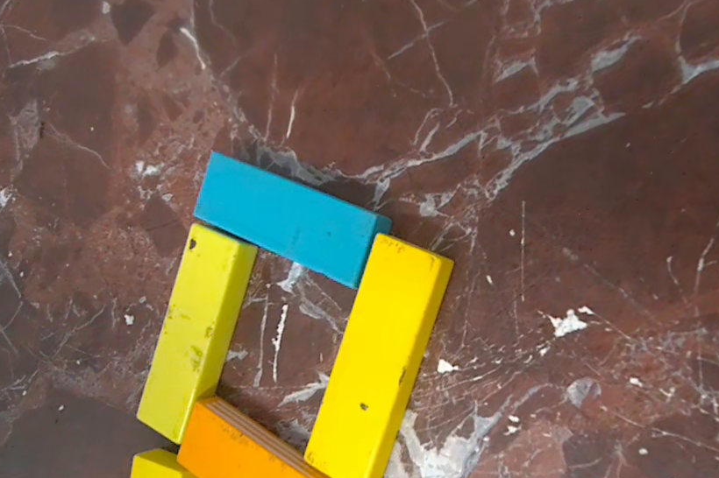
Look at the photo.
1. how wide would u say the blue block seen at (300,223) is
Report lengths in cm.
2.9 cm
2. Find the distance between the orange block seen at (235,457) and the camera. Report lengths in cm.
25.1 cm
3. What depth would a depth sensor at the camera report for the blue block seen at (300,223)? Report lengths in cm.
24.5 cm
